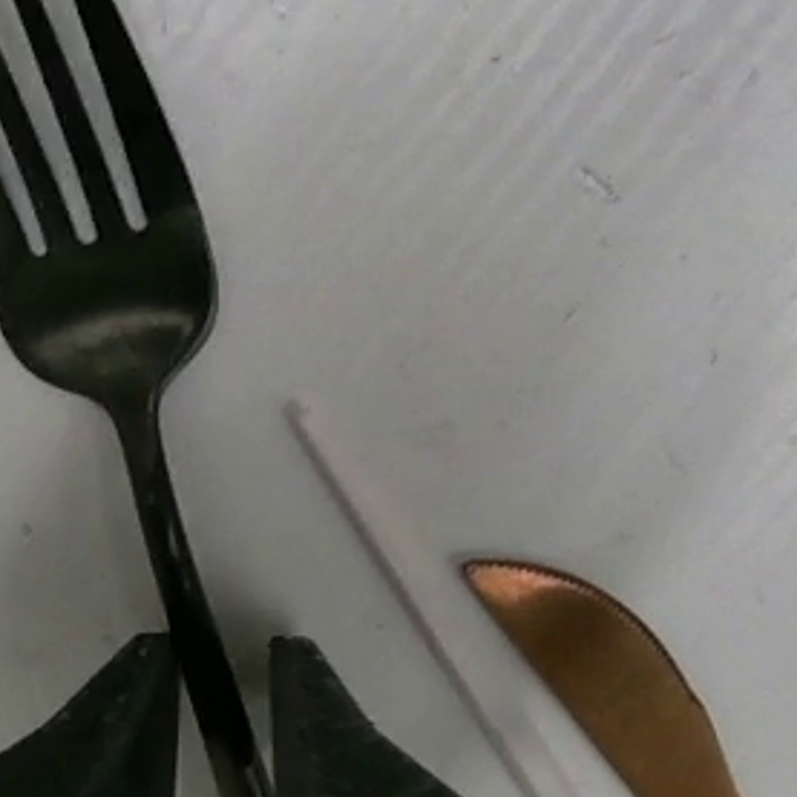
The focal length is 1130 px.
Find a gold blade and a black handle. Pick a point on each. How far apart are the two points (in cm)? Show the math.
Gold blade: at (591, 651), depth ≈ 14.8 cm
Black handle: at (246, 795), depth ≈ 15.7 cm
Gap across the image ≈ 5.0 cm
Depth gap = 15.7 − 14.8 = 0.9 cm
Distance = √(gap across the image² + depth gap²) = √(5.0² + 0.9²) = 5.1 cm
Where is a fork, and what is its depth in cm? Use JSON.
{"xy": [107, 317], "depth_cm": 13.1}
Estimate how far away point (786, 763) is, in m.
0.153
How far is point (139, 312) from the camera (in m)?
0.131
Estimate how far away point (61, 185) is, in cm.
12.9
